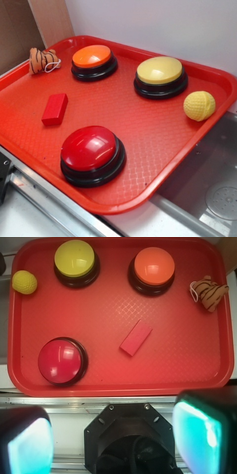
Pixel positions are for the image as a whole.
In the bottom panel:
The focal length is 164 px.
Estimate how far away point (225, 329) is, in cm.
29.0
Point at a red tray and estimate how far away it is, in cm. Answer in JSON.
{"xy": [112, 380], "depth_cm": 29.2}
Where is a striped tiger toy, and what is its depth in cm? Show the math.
Position in the image: (208, 293)
Opposite edges: (195, 281), (220, 300)
Size in pixels = sqrt((220 - 195)^2 + (300 - 281)^2) = 31 px
Actual size: about 5.5 cm
Depth = focal length * actual size / size in pixels = 164 * 5.5 / 31 = 29.1 cm
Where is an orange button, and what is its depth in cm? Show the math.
Position in the image: (151, 270)
Opposite edges: (134, 266), (174, 266)
Size in pixels = 174 - 134 = 40 px
Actual size: about 6.9 cm
Depth = focal length * actual size / size in pixels = 164 * 6.9 / 40 = 28.3 cm
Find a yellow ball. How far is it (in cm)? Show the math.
Position in the image: (24, 281)
Opposite edges: (12, 282), (37, 282)
Size in pixels = 37 - 12 = 25 px
Actual size: about 4.3 cm
Depth = focal length * actual size / size in pixels = 164 * 4.3 / 25 = 28.2 cm
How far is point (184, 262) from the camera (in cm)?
30.6
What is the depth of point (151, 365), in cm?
29.3
